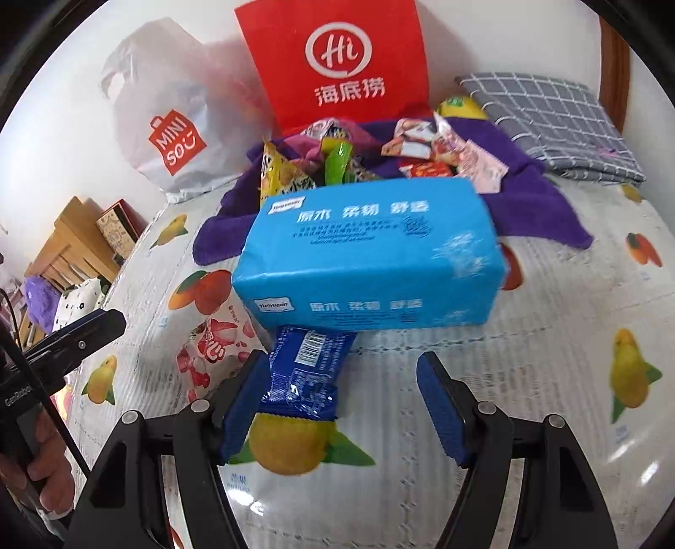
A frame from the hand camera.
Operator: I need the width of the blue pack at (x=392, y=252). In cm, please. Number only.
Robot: 9.6
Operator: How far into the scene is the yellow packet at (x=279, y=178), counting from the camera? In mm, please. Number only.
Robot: 226
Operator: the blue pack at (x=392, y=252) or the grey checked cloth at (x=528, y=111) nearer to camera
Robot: blue pack
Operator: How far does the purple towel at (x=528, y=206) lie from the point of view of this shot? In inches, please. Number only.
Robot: 6.5
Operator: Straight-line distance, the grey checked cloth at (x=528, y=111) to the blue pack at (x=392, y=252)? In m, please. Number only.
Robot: 0.384
